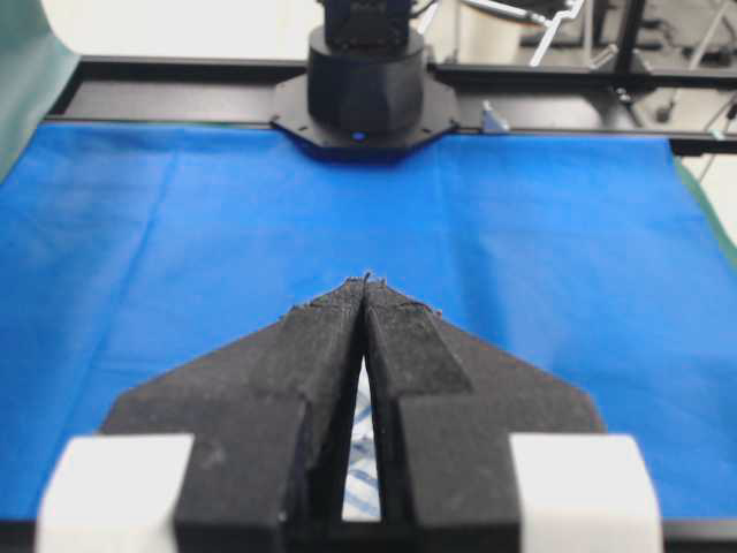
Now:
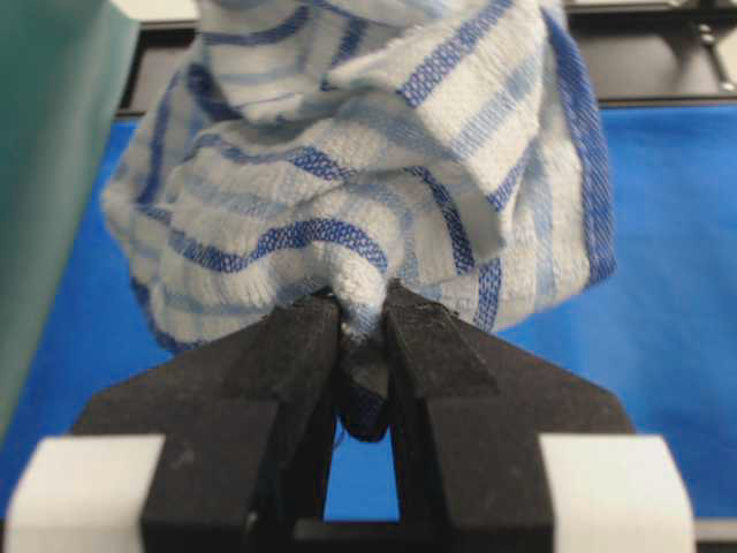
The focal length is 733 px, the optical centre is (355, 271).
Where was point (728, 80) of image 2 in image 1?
[645, 127]
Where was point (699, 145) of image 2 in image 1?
[617, 170]
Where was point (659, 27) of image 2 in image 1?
[580, 88]
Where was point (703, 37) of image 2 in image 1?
[620, 97]
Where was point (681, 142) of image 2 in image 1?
[600, 167]
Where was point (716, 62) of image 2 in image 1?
[634, 116]
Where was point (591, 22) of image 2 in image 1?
[517, 81]
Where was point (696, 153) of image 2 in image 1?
[614, 175]
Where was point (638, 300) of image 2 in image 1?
[564, 278]
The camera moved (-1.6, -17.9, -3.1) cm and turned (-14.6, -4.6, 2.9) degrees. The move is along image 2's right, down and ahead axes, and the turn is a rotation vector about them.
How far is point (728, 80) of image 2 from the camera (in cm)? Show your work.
Same point in image 1: (645, 127)
Lens distortion: small
With the camera's turn undone = (645, 127) rotated by (14.6, 4.6, -2.9) degrees = (733, -111)
Parallax in y = -111 - 80 = -191 px
Pixels from centre = -111 - 271 = -382 px
Depth = (focal length * move down - pixels from centre * move ahead) / parallax = (733 * (-17.9) - (-382) * (-3.1)) / (-191) = (-13120.7 - 1184.2) / (-191) = -14304.9 / (-191) = 74.9 cm
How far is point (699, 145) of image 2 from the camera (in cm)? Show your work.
Same point in image 1: (617, 170)
Lens distortion: small
With the camera's turn undone = (617, 170) rotated by (14.6, 4.6, -2.9) degrees = (698, -56)
Parallax in y = -56 - 145 = -201 px
Pixels from centre = -56 - 271 = -327 px
Depth = (focal length * move down - pixels from centre * move ahead) / parallax = (733 * (-17.9) - (-327) * (-3.1)) / (-201) = (-13120.7 - 1013.7) / (-201) = -14134.4 / (-201) = 70.3 cm
